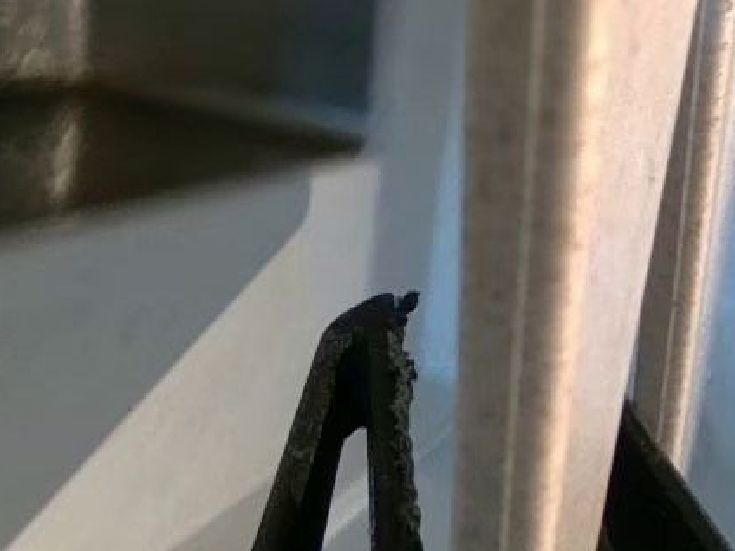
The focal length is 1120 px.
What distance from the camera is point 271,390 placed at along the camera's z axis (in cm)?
55.7

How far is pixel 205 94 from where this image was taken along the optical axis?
2.262 ft

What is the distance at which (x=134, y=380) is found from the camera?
441 millimetres

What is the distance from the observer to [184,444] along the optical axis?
0.485m

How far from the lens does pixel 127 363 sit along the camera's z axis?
433mm

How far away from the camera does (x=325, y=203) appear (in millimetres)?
573

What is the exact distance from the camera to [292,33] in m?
0.680

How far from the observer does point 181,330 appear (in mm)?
465
